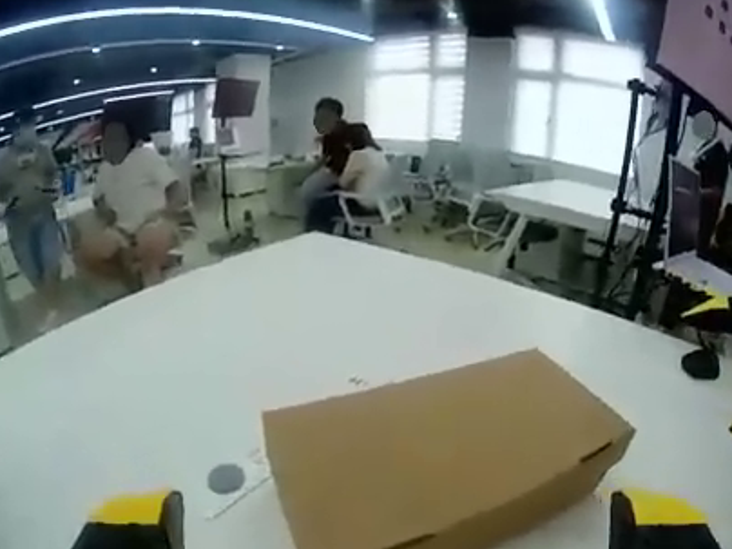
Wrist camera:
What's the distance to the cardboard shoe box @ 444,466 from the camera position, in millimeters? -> 245
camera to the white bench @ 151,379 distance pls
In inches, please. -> 18.7
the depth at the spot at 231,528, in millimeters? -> 274
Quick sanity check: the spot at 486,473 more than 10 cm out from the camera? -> Yes.
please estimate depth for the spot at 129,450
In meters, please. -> 0.348
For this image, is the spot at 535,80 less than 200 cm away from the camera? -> No.
